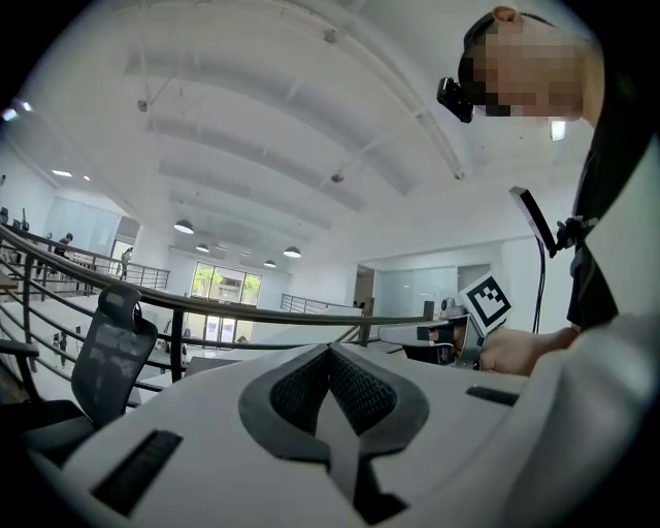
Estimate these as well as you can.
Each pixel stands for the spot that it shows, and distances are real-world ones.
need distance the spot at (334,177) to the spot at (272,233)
I get 4.42 meters.
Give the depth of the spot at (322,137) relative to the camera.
About 2.32 meters from the camera.
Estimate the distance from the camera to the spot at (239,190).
That's 3.86 meters.
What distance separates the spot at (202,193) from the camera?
It's 3.84 meters away.
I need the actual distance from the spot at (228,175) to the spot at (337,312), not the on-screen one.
Looks like 4.49 meters.
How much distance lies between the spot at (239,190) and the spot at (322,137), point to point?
Close to 2.88 meters.
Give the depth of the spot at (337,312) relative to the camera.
I'd estimate 3.39 meters.
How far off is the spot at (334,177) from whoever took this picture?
Depth: 2.20 meters.
